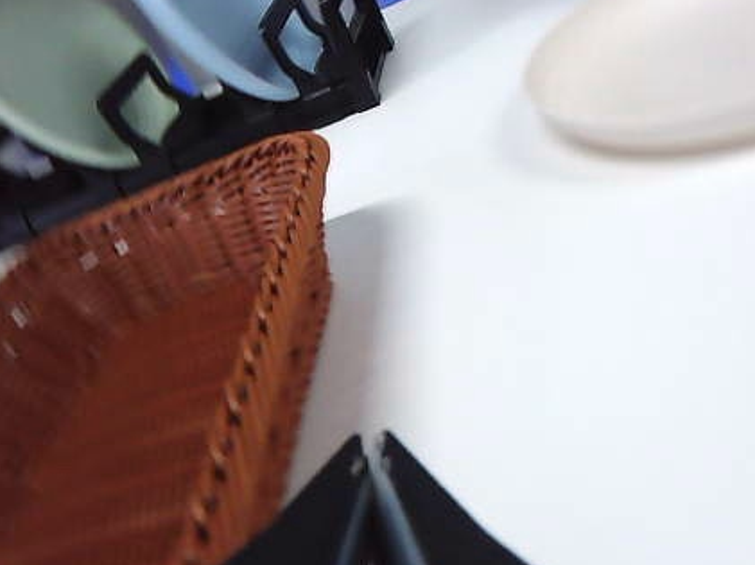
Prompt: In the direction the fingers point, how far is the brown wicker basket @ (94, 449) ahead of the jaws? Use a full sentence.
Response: Depth-wise, along the approach, the brown wicker basket @ (94, 449) lies in front of the fingers by 208 mm.

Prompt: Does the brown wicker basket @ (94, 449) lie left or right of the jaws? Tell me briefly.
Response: The brown wicker basket @ (94, 449) lies to the gripper's left.

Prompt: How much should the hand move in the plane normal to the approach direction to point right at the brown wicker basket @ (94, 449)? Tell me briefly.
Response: You'd move 128 mm left and 128 mm down.

